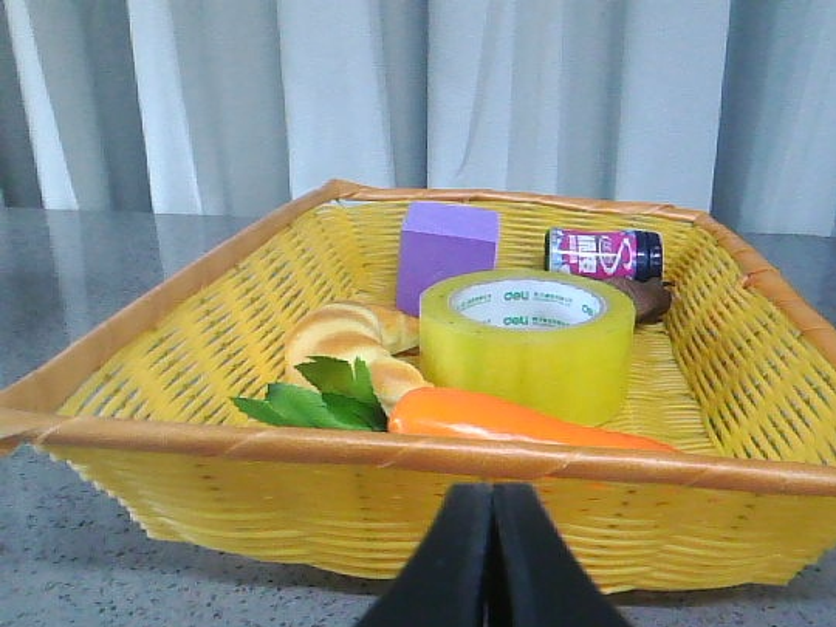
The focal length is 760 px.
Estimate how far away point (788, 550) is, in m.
0.244
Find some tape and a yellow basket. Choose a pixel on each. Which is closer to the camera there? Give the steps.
Tape: pixel (537, 339), depth ≈ 34.0 cm
Yellow basket: pixel (802, 448), depth ≈ 29.2 cm
Compare the depths: 29.2 < 34.0
Closer: yellow basket
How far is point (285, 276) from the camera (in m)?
0.434
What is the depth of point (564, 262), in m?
0.513
